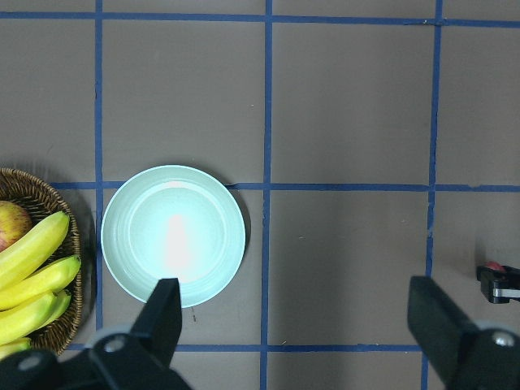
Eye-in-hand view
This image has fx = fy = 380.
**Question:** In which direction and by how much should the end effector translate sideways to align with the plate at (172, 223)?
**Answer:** Left by 15.1 centimetres

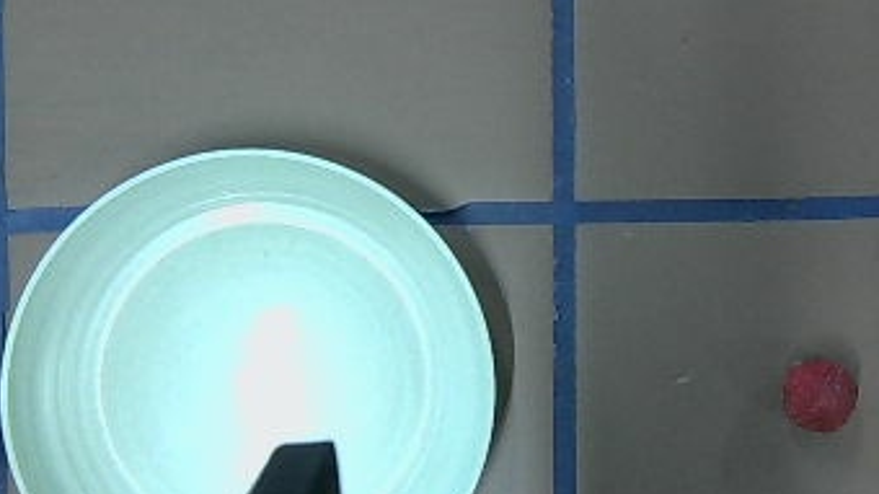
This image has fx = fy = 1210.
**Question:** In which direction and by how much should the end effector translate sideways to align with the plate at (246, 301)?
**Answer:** Left by 17.2 centimetres

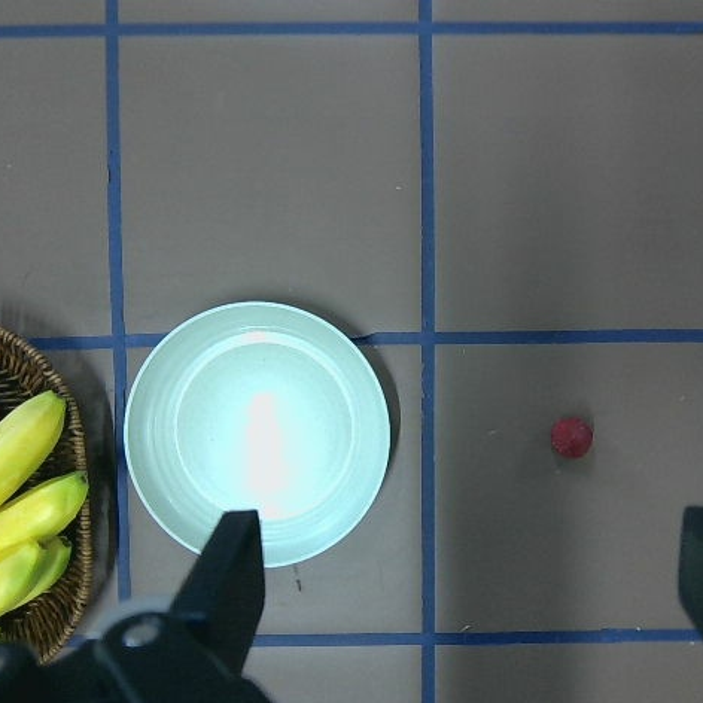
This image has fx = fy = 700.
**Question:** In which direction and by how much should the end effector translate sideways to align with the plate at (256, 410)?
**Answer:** Left by 14.4 centimetres

